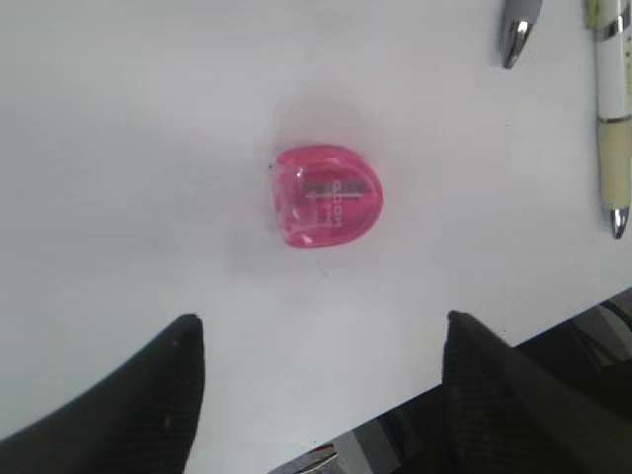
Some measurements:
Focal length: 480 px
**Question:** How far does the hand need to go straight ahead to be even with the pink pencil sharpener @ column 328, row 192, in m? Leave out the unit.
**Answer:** 0.070

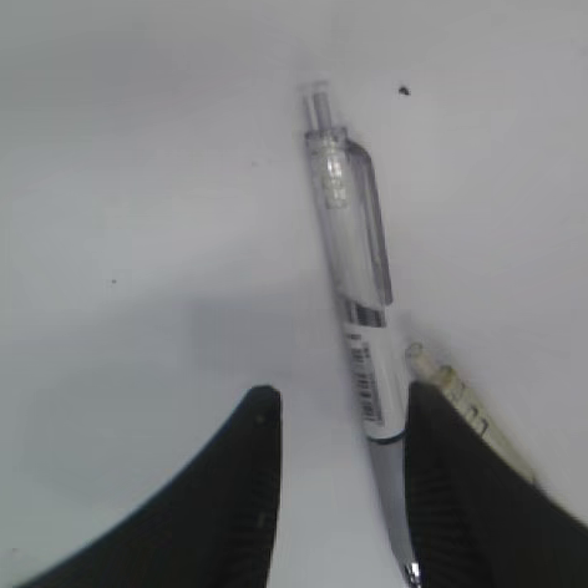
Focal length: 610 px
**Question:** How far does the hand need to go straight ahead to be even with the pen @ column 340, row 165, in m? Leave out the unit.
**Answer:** 0.051

